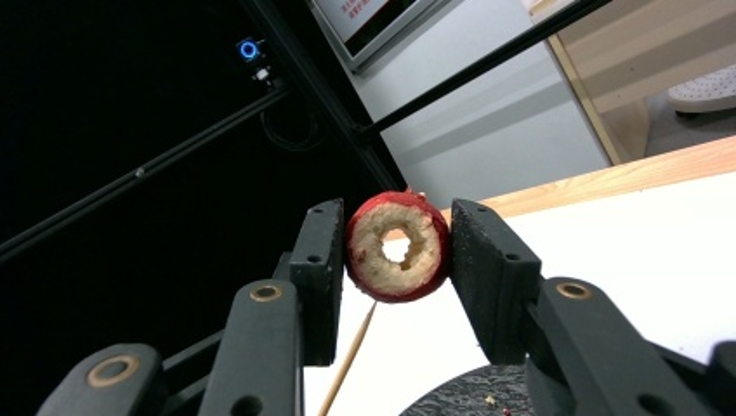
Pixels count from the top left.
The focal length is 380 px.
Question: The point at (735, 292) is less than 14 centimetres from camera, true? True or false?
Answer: false

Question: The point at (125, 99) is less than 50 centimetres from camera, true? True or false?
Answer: false

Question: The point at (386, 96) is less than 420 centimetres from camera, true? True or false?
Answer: true

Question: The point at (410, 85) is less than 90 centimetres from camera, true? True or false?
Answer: false

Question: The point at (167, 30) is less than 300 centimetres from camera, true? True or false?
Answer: true

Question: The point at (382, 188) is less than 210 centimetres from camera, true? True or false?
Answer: true

